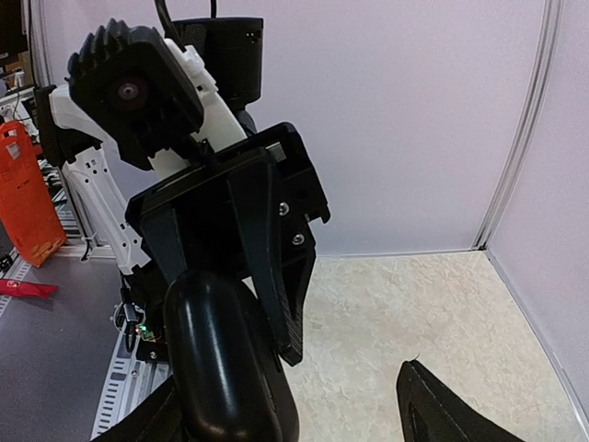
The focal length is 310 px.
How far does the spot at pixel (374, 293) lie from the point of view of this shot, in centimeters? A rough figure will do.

61

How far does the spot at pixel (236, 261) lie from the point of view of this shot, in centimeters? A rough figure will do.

17

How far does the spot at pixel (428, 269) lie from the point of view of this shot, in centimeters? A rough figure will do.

67

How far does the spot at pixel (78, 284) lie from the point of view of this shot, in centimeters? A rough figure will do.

57

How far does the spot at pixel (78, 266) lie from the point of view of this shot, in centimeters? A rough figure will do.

61

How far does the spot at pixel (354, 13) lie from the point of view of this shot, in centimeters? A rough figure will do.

44

